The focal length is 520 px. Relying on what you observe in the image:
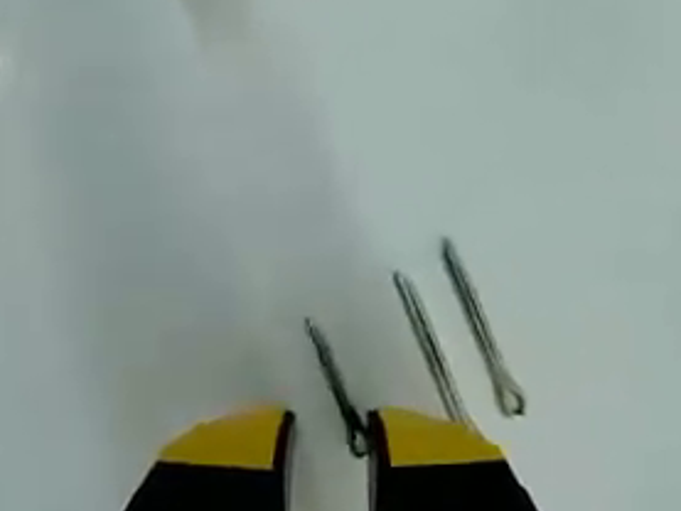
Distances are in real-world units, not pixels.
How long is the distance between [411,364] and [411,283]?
0.022 m

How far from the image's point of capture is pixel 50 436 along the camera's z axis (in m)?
0.123

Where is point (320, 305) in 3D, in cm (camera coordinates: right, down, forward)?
(-0.5, 1.3, 13.7)

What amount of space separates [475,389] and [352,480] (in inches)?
1.58

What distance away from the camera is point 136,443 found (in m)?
0.125

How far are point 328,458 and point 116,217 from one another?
8.7cm

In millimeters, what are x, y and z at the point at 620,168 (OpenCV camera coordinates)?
(93, -26, 154)

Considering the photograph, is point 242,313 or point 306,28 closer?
point 242,313

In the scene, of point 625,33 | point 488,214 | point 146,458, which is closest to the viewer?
point 146,458

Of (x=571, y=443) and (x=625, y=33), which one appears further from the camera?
(x=625, y=33)

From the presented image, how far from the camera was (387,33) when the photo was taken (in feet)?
0.516

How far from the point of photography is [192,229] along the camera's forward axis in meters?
0.139

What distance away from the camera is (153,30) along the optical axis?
5.96 inches

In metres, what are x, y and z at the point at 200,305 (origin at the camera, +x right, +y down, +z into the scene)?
(-0.037, 0.014, 0.135)

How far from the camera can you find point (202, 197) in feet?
0.462

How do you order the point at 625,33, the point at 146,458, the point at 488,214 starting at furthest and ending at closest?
the point at 625,33, the point at 488,214, the point at 146,458

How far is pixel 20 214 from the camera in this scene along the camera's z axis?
135mm

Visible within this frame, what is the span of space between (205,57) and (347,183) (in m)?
0.060

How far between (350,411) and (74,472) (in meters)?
0.077

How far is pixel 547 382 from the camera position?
0.137 metres

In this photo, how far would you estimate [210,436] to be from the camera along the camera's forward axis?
0.323 ft

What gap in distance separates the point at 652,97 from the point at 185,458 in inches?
7.31

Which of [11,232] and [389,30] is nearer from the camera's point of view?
[11,232]
